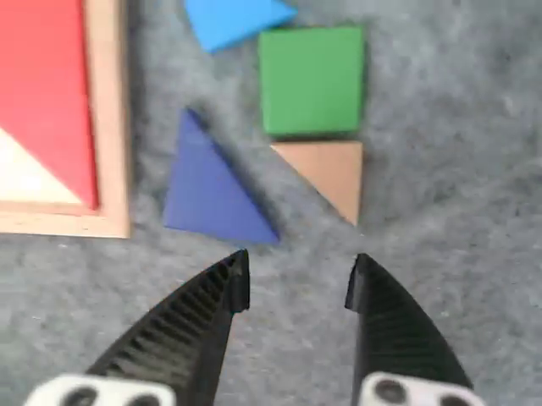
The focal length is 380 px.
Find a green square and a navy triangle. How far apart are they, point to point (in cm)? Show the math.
Green square: pixel (311, 81), depth ≈ 13.2 cm
Navy triangle: pixel (208, 190), depth ≈ 14.5 cm
Offset across the image ≈ 5.3 cm
Depth offset = 14.5 - 13.2 = 1.3 cm
Distance = √(offset across the image² + depth offset²) = √(5.3² + 1.3²) = 5.5 cm
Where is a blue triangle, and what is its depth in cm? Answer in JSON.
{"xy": [234, 19], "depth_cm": 12.6}
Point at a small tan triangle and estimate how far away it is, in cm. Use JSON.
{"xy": [329, 173], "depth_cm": 14.5}
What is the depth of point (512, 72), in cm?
13.8
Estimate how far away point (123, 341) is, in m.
0.084
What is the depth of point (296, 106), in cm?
13.5
